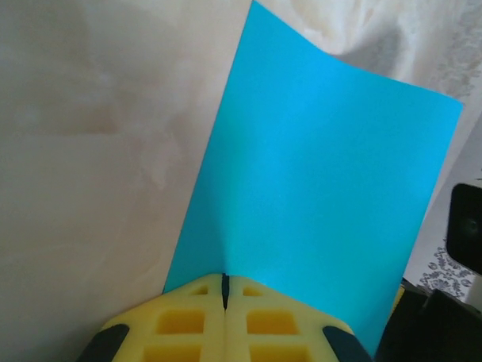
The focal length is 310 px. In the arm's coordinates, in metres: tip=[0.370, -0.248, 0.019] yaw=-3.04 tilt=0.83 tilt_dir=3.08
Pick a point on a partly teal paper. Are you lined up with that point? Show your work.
Partly teal paper: at (326, 152)
Spot straight below the gripper: (217, 285)
Offset right in the image ≈ 0.036 m
Offset up in the image ≈ 0.036 m
Image right, in the arm's axes = (cos(yaw), sin(yaw)) = (cos(-3.04), sin(-3.04)) = (-0.995, -0.101)
Image up, in the arm's axes = (-sin(yaw), cos(yaw)) = (0.101, -0.995)
Move = offset right × image right + offset up × image up = 0.036 × (-0.995, -0.101) + 0.036 × (0.101, -0.995) = (-0.032, -0.039) m
Goal = tip + move = (0.370, -0.248) + (-0.032, -0.039) = (0.338, -0.287) m
Distance to move = √((-0.032)² + (-0.039)²) = 0.050 m
Lined up (within 0.02 m)? 0.050 ≥ 0.02, so no
